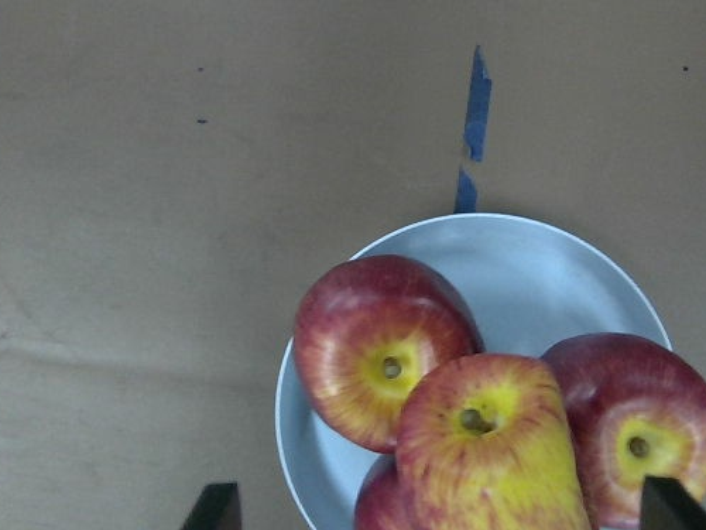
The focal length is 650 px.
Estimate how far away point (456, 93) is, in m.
0.303
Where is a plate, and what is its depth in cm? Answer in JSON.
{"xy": [537, 287], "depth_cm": 30.4}
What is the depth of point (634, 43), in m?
0.302
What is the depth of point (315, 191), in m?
0.305
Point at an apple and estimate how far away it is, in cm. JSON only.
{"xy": [485, 454], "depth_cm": 18.7}
